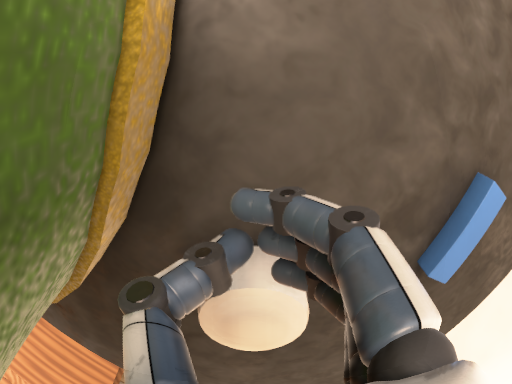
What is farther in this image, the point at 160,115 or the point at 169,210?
the point at 169,210

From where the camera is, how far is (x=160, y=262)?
0.24 meters

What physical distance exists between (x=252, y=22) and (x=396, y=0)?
12.8 cm

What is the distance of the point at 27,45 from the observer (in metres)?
0.05

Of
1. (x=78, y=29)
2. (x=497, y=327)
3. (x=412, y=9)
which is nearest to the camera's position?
(x=78, y=29)

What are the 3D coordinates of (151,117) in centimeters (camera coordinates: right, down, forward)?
(-7.8, -5.6, 16.8)

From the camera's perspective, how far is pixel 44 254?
10.0cm

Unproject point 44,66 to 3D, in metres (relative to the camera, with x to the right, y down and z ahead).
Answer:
(-0.081, -0.048, 0.061)

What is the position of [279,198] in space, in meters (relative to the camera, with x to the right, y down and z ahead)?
(0.009, 0.003, 0.100)

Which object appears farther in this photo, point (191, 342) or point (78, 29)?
point (191, 342)

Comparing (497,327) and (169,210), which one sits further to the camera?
(497,327)

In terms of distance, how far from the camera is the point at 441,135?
187 mm

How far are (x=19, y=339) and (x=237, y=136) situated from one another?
0.23 m

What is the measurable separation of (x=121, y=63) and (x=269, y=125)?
118mm

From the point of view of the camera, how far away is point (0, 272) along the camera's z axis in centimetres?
6.1

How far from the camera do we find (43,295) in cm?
11.2

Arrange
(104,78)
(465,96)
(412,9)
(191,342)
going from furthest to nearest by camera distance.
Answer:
(191,342), (465,96), (412,9), (104,78)

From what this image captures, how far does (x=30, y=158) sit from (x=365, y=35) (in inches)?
9.01

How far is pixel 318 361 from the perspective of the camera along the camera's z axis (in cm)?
33.0

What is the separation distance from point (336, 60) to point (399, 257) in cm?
16.6

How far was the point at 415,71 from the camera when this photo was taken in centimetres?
16.5

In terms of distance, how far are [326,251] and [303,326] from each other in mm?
156

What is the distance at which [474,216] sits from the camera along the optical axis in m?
0.19
